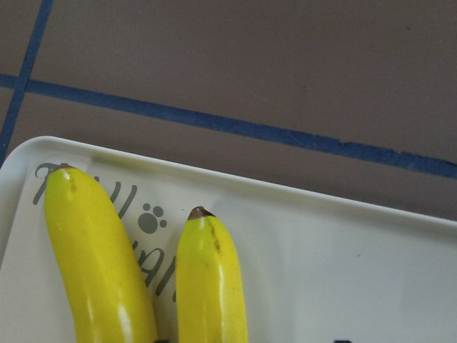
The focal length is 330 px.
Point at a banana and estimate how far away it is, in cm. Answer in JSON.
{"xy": [210, 299], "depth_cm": 16.6}
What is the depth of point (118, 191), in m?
0.223
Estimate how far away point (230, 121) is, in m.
0.218
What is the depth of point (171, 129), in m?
0.225
